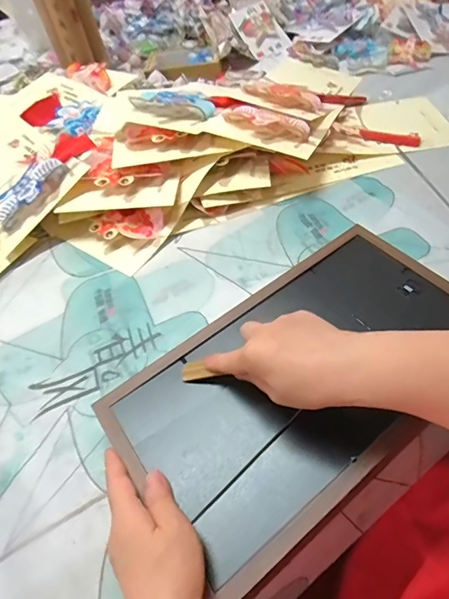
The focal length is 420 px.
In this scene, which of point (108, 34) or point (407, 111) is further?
point (108, 34)

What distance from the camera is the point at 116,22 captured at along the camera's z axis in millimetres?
1181

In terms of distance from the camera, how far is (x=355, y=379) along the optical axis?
29.8 centimetres

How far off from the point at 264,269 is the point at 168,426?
234 mm

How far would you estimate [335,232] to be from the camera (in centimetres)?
55.4

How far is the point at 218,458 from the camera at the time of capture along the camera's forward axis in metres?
0.359

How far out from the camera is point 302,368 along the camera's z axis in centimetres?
30.7

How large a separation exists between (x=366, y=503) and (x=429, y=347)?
164mm

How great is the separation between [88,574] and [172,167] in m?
0.495

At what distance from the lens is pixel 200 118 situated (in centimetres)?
63.7

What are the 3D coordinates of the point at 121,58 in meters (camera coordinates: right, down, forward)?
(-0.270, -0.633, 1.077)

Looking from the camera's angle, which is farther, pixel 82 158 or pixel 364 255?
pixel 82 158

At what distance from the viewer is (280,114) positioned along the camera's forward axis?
637 mm

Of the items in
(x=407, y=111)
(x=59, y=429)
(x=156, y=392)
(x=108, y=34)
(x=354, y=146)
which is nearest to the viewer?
(x=156, y=392)

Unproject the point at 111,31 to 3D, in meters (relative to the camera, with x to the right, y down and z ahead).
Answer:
(-0.330, -0.787, 1.195)

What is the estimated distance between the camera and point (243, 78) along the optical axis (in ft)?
2.978

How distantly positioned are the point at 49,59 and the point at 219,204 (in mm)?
857

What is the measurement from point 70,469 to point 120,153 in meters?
0.432

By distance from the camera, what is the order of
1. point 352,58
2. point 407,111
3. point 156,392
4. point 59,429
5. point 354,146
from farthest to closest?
1. point 352,58
2. point 407,111
3. point 354,146
4. point 59,429
5. point 156,392

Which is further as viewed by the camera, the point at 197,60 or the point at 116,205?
the point at 197,60

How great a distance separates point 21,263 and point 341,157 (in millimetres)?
511

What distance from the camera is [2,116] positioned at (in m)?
0.819

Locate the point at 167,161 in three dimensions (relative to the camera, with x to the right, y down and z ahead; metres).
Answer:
(-0.083, -0.207, 0.617)
